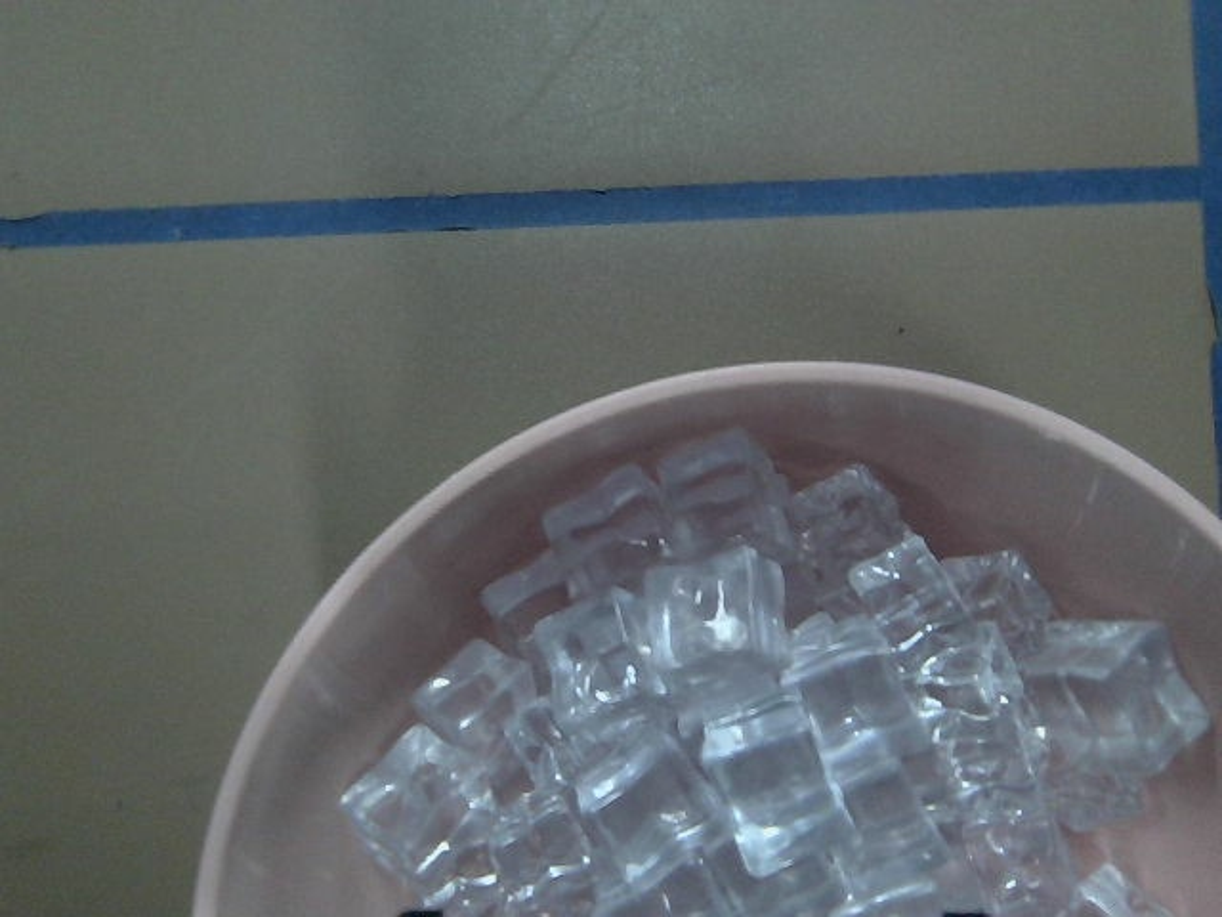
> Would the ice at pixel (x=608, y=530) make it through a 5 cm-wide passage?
yep
